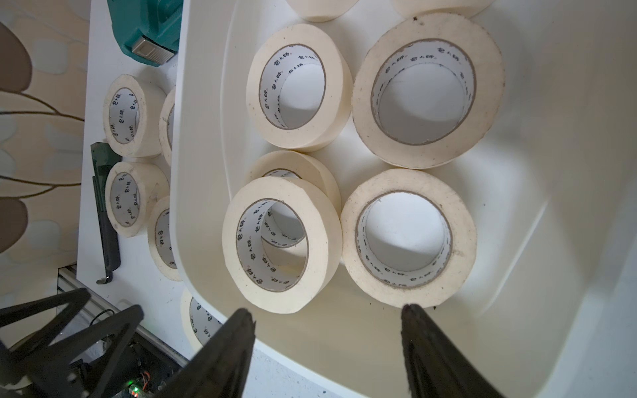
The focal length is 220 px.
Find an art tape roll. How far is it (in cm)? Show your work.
Position in the image: (441, 39)
Opposite edges: (363, 61), (493, 120)
Apparent size = √((493 - 363)² + (120 - 61)²) = 143 px
True size ≈ 11.2 cm
Depth = focal length × true size / apparent size = 220 × 11.2 / 143 = 17.2 cm
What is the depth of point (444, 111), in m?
0.206
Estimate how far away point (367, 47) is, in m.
0.231
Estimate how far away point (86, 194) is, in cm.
45.4
